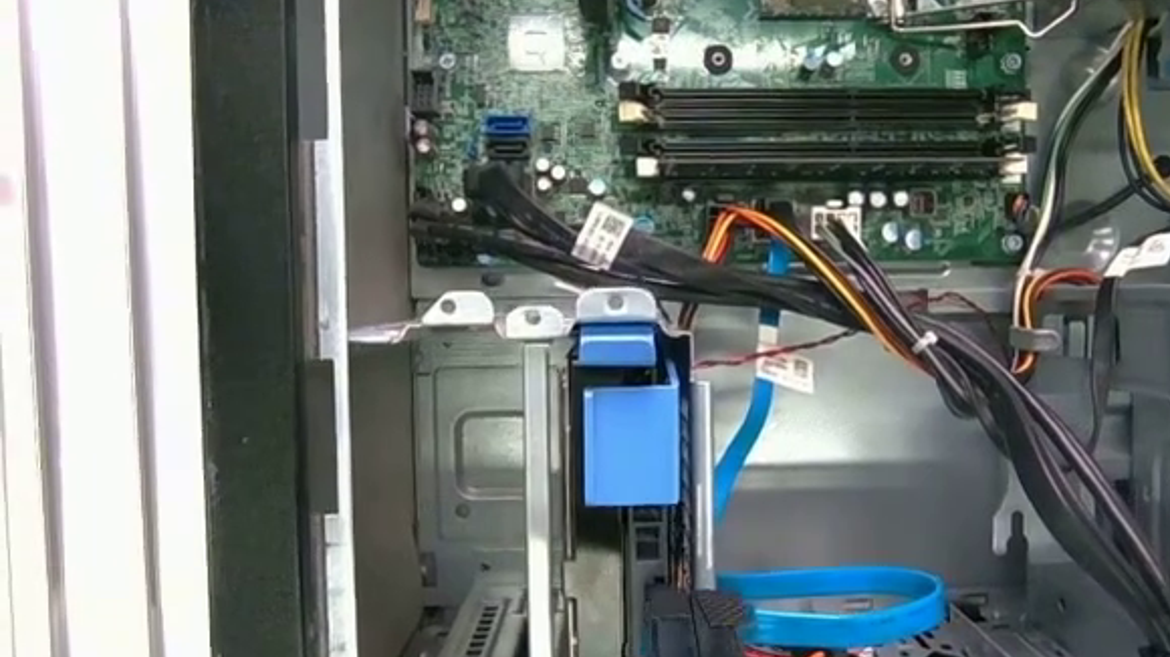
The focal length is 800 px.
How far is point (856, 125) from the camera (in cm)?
31.4
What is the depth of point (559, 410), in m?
0.182
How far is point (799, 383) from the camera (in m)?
0.280
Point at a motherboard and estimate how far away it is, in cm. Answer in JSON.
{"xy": [648, 27], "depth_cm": 31.6}
